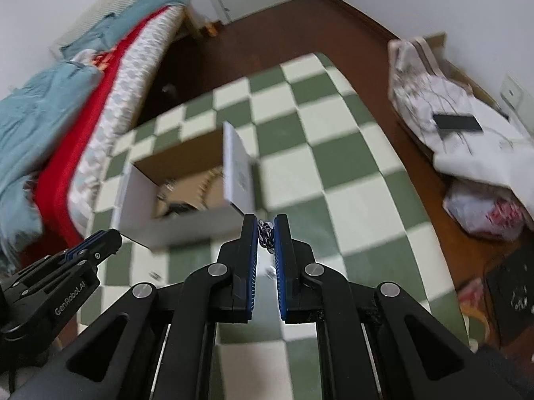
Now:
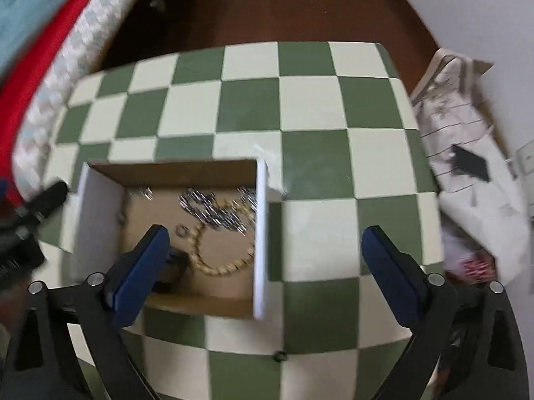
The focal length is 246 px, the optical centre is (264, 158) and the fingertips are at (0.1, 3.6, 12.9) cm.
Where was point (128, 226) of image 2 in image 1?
[159, 207]
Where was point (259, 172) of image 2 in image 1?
[226, 129]
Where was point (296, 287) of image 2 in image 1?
[276, 210]
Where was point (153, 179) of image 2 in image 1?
[173, 168]
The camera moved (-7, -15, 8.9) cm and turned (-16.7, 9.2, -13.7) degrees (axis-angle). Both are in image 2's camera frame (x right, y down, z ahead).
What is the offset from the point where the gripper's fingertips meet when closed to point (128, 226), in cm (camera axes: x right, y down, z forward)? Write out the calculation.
Match in image 1: (159, 207)
Lens distortion: too large to triangulate
Depth ≈ 24.3 cm
Right of the camera ≈ -15.6 cm
Down from the camera ≈ 7.7 cm
From the fingertips = (right, down, depth) - fingertips = (-15.6, 7.7, 24.3) - (0.1, 3.6, 12.9) = (-15.7, 4.1, 11.4) cm
Between the fingers? no
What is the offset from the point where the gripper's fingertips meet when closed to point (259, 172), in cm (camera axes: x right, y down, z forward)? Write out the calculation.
Match in image 1: (226, 129)
Lens distortion: small
Without the rotation = (226, 129) rotated by (16.7, -9.2, 13.7) degrees = (197, 34)
Parallax in y = 34 - 172 = -138 px
Pixels from centre = 34 - 158 = -124 px
Depth = (focal length * move down - pixels from centre * move ahead) / parallax = (246 * (-15) - (-124) * 8.9) / (-138) = (-3690 - (-1103.6)) / (-138) = -2586.4 / (-138) = 18.7 cm
Right of the camera = (x - centre x) * depth / focal length = (259 - 264) * 18.7 / 246 = -0.4 cm
Down from the camera = (y - centre y) * depth / focal length = (172 - 158) * 18.7 / 246 = 1.1 cm
From the fingertips = (right, down, depth) - fingertips = (-0.4, 1.1, 18.7) - (0.1, 3.6, 12.9) = (-0.5, -2.5, 5.8) cm
Between the fingers? no
